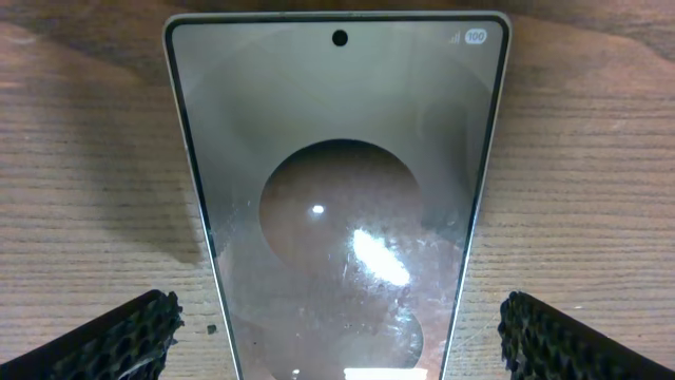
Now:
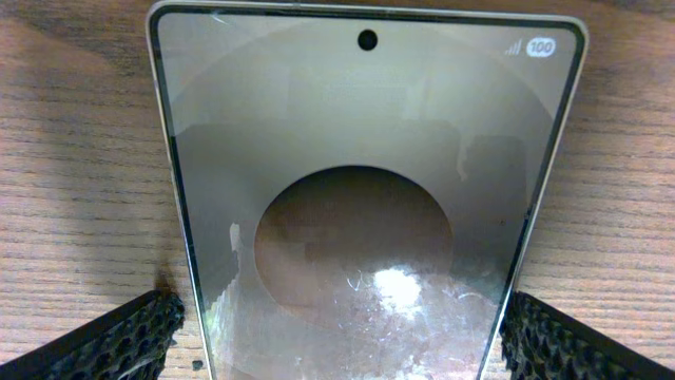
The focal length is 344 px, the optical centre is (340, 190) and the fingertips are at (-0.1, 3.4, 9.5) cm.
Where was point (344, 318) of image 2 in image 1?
[337, 270]
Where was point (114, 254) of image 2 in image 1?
[139, 235]
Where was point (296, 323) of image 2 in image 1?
[297, 277]
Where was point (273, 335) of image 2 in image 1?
[278, 289]
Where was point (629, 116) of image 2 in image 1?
[556, 103]
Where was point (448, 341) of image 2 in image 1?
[426, 284]
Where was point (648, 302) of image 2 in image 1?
[584, 254]
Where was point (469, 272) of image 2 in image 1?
[438, 223]
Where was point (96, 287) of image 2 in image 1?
[123, 265]
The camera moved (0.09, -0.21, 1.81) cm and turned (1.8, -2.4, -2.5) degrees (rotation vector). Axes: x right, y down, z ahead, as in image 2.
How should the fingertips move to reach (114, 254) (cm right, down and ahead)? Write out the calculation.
In image 1: (139, 235)
Lens distortion: small
Corrected for the turn = (139, 235) rotated by (-1.8, 2.4, 2.5) degrees = (155, 237)
Parallax in x = 155 - 114 = 41 px
Pixels from centre = 155 - 340 = -185 px
Depth = (focal length * move right - pixels from centre * move ahead) / parallax = (344 * 0.09 - (-185) * 1.81) / 41 = (30.96 - (-334.85)) / 41 = 365.81 / 41 = 8.9 cm
Right of the camera = (x - centre x) * depth / focal length = (114 - 340) * 8.9 / 344 = -5.8 cm
Down from the camera = (y - centre y) * depth / focal length = (254 - 190) * 8.9 / 344 = 1.7 cm
Offset = (right, down, depth) - fingertips = (-5.8, 1.7, 8.9) - (-0.1, 3.4, 9.5) = (-5.7, -1.7, -0.6) cm
Would closing now pinch that exact spot? no
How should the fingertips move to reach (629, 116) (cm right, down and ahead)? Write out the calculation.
In image 1: (556, 103)
Lens distortion: small
Corrected for the turn = (556, 103) rotated by (-1.8, 2.4, 2.5) degrees = (578, 122)
Parallax in x = 578 - 629 = -51 px
Pixels from centre = 578 - 340 = 238 px
Depth = (focal length * move right - pixels from centre * move ahead) / parallax = (344 * 0.09 - 238 * 1.81) / (-51) = (30.96 - 430.78) / (-51) = -399.82 / (-51) = 7.8 cm
Right of the camera = (x - centre x) * depth / focal length = (629 - 340) * 7.8 / 344 = 6.6 cm
Down from the camera = (y - centre y) * depth / focal length = (116 - 190) * 7.8 / 344 = -1.7 cm
Offset = (right, down, depth) - fingertips = (6.6, -1.7, 7.8) - (-0.1, 3.4, 9.5) = (6.7, -5.1, -1.7) cm
Would closing now pinch that exact spot? no
